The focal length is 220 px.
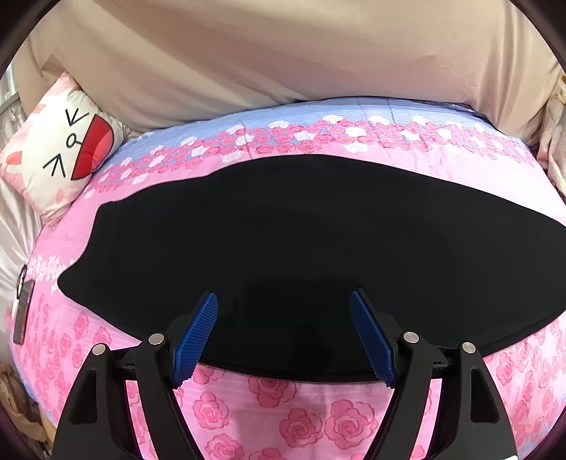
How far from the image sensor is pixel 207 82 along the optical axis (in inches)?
13.53

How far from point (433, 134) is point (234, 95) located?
1.312 ft

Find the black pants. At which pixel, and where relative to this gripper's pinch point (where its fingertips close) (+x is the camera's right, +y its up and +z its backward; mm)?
(301, 255), offset (14, 21, -41)

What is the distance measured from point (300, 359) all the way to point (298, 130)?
33.7 cm

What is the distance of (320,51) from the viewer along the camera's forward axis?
261 millimetres

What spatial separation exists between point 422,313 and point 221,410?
162mm

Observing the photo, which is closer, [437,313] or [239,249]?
[437,313]

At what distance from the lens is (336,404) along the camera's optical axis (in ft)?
0.367

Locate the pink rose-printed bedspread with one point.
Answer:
[294, 414]

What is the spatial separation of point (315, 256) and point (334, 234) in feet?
0.082

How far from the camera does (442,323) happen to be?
0.122 meters

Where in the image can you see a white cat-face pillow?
(60,152)

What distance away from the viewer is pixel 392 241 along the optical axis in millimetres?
166

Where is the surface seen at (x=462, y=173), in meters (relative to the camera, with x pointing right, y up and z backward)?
(0.272, 0.097, -0.241)

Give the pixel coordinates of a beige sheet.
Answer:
[283,60]

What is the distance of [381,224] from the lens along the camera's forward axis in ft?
0.579

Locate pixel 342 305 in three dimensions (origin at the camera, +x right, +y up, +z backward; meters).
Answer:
(0.042, -0.048, -0.145)

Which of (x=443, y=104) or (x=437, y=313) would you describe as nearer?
(x=437, y=313)

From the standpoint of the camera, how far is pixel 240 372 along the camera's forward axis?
0.435 feet

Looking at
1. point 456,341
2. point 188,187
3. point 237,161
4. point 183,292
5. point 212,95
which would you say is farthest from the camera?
point 212,95

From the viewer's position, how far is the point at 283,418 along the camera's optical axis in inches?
4.33
